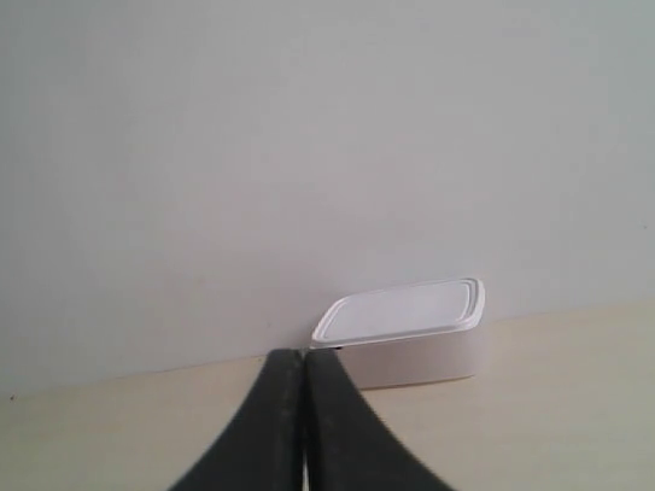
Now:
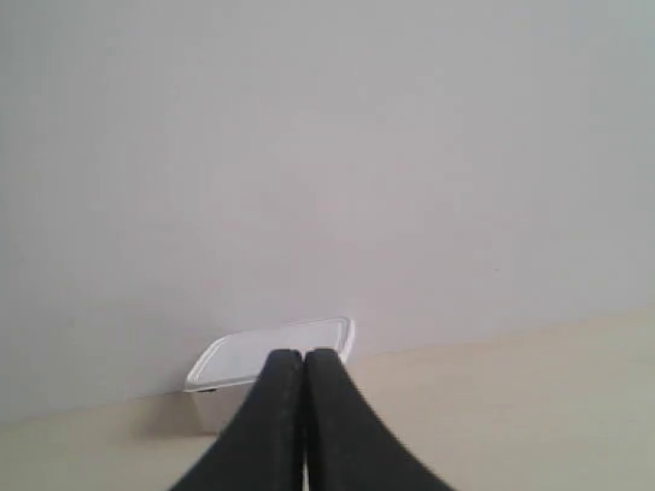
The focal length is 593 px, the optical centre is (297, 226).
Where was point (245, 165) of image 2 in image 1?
[366, 123]
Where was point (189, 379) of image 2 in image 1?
[315, 337]
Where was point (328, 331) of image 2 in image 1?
[454, 292]
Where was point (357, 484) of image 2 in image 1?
on the gripper
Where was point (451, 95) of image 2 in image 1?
[597, 35]
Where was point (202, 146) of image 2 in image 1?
[321, 105]
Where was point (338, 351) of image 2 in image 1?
[468, 312]
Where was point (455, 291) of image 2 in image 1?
[596, 251]
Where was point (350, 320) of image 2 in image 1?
[478, 281]
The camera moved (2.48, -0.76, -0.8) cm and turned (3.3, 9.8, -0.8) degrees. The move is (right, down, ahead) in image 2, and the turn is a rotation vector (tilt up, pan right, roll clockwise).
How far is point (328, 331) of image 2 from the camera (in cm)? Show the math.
Match in image 1: (454, 292)
Lens distortion: small
Corrected for the turn = (454, 292) rotated by (-3.3, -9.8, 0.8) degrees = (349, 326)
Parallax in x = 349 - 328 = 21 px
Pixels from centre = 349 - 297 = 52 px
Depth = (focal length * move right - pixels from centre * move ahead) / parallax = (593 * 2.48 - 52 * (-0.8)) / 21 = (1470.64 - (-41.6)) / 21 = 1512.24 / 21 = 72.0 cm
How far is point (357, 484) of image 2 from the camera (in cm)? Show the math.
Match in image 1: it moves with the camera, so can't triangulate
Estimated depth: about 7.1 cm
